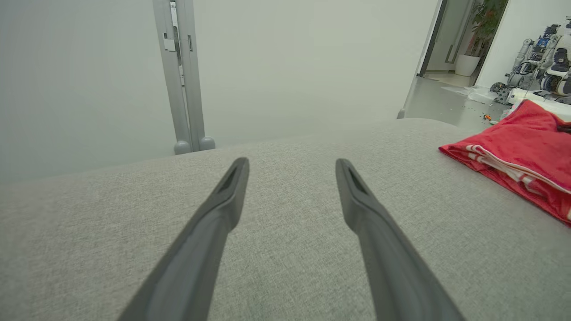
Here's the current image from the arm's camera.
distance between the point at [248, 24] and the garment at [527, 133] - 58.4 centimetres
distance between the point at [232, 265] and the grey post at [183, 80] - 50.3 centimetres
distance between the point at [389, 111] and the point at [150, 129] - 97.8 centimetres
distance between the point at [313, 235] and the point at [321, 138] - 21.3 centimetres
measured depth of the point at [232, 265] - 15.1 centimetres
